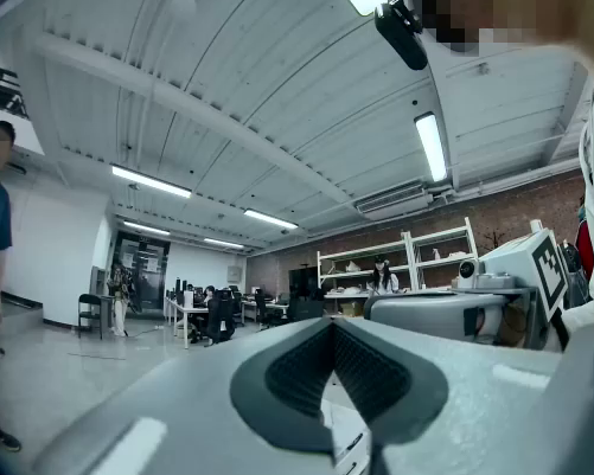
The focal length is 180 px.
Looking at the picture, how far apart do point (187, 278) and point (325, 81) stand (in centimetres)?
676.5

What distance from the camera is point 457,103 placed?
3.704 ft

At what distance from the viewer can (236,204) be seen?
12.600 feet

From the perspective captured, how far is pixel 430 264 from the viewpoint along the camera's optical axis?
233.2cm

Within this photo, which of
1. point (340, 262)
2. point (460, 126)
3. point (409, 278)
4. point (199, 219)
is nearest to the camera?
point (460, 126)

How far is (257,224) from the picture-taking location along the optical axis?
499.8 cm

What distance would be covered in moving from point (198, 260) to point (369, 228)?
5.801 meters

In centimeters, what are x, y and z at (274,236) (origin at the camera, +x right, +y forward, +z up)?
(-74.2, 593.9, 3.7)

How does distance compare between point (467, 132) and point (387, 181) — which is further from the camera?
point (387, 181)

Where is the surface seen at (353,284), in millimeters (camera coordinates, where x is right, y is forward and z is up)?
(1260, 3842, -1089)

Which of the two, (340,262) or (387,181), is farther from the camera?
(340,262)

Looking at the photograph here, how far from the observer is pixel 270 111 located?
1.676 m

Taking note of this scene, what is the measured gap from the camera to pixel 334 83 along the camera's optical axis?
4.263 feet

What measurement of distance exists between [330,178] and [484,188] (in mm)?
2747

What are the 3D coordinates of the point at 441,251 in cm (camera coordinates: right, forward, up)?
(257.1, 257.9, -28.9)

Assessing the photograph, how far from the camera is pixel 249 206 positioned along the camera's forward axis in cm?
394.5

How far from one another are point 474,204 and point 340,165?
103.04 inches

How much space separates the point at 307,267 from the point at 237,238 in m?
2.617

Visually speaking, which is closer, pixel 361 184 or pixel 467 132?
pixel 467 132

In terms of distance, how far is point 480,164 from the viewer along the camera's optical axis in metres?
1.829

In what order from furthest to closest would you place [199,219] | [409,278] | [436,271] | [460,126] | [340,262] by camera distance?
1. [199,219]
2. [340,262]
3. [409,278]
4. [436,271]
5. [460,126]

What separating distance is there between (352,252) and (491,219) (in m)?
2.705

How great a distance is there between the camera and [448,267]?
7.958ft
